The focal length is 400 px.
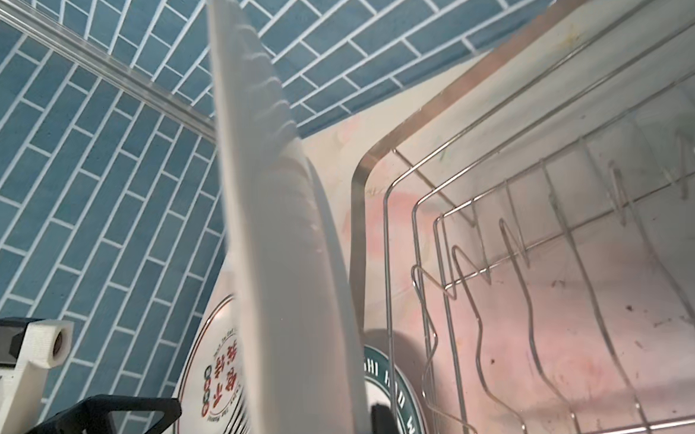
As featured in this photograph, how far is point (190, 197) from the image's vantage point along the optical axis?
0.83m

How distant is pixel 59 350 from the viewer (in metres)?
0.30

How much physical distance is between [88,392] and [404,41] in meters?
0.74

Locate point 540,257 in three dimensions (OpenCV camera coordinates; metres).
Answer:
(0.143, 0.028, 0.298)

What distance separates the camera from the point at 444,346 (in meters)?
0.33

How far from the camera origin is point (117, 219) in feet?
2.45

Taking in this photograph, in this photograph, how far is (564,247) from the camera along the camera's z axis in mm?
288

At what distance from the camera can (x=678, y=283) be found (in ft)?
0.75

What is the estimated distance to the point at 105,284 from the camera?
0.72 m

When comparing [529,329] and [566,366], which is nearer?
[566,366]

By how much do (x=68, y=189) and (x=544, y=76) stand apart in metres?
0.76

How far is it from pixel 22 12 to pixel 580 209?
2.870 feet

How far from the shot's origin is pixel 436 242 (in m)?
0.38

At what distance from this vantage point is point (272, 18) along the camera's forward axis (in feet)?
1.75

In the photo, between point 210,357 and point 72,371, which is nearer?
point 210,357

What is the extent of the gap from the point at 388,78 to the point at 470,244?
31.1 cm

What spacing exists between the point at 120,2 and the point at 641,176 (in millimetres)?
695

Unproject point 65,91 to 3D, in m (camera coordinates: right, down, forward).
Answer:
(-0.509, -0.212, 0.712)

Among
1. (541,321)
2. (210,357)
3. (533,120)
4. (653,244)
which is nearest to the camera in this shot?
(653,244)

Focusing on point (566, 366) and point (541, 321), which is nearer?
point (566, 366)

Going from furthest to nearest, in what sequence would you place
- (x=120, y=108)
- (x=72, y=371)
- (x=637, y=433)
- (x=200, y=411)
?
(x=120, y=108) → (x=72, y=371) → (x=200, y=411) → (x=637, y=433)

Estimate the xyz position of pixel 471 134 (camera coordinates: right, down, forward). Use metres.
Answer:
(0.126, -0.079, 0.404)

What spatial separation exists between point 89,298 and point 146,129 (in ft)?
1.02
